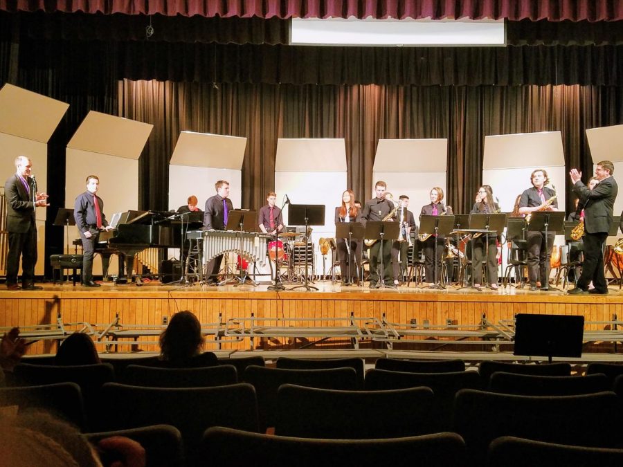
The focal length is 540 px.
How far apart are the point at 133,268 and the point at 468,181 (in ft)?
29.1

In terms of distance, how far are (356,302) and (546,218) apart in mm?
3098

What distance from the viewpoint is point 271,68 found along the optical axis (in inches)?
490

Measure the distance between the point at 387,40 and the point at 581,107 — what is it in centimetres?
684

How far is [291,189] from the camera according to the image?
1367 centimetres

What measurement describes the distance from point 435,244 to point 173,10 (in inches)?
231

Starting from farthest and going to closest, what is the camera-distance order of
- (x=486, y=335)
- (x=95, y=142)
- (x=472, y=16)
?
(x=95, y=142) → (x=472, y=16) → (x=486, y=335)

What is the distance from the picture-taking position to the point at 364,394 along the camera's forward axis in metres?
2.19

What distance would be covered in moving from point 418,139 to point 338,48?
300 centimetres

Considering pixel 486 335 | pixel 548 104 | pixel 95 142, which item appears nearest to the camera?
pixel 486 335

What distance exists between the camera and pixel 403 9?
893 cm

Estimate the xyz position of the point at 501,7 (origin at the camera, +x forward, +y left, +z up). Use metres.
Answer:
(8.70, -3.05, 3.64)

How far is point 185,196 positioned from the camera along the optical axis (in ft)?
43.0

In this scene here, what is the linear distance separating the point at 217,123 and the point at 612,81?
9603 millimetres

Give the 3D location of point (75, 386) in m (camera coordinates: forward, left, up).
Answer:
(2.28, 0.99, -0.64)

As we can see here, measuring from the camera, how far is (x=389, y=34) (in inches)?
404

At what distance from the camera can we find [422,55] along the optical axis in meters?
12.6

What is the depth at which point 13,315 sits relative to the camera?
7.13 metres

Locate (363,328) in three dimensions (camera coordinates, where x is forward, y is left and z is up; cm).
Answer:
(645, -62, -114)

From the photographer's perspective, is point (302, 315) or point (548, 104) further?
point (548, 104)

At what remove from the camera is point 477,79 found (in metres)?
12.5

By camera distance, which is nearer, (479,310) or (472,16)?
(479,310)

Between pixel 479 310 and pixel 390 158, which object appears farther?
pixel 390 158
